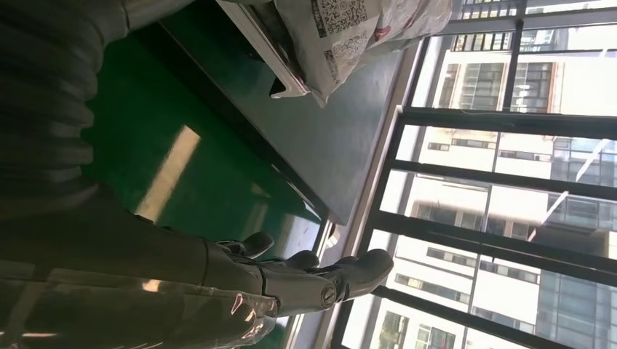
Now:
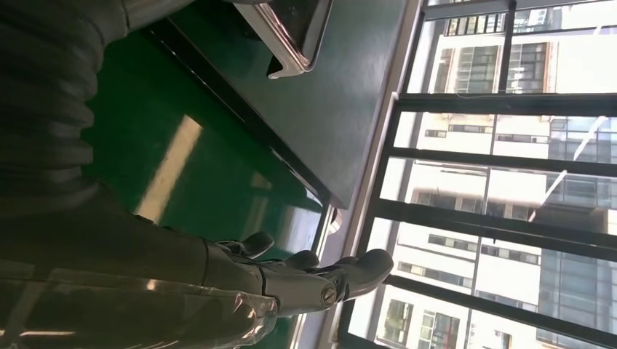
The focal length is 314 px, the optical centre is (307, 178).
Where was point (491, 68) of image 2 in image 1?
[496, 85]
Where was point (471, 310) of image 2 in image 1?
[466, 327]
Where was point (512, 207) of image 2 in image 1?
[512, 225]
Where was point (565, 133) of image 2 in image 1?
[569, 152]
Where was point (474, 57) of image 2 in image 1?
[480, 73]
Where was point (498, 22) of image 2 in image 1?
[504, 40]
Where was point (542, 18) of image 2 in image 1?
[549, 38]
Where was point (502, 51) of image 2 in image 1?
[508, 69]
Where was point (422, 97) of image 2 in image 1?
[426, 111]
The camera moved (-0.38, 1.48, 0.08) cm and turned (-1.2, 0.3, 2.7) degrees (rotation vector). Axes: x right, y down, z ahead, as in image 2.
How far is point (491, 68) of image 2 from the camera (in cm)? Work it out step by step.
Same point in image 1: (496, 85)
Lens distortion: small
Corrected for the turn = (496, 85) rotated by (1.2, -0.3, -2.7) degrees = (490, 69)
Parallax in x = 490 - 491 = -1 px, too small to triangulate
Depth by eye ≈ 353.3 cm
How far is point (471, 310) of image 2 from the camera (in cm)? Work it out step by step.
Same point in image 1: (466, 327)
Lens distortion: small
Corrected for the turn = (466, 327) rotated by (1.2, -0.3, -2.7) degrees = (469, 311)
Parallax in x = 469 - 471 = -2 px, too small to triangulate
Depth by eye ≈ 268.2 cm
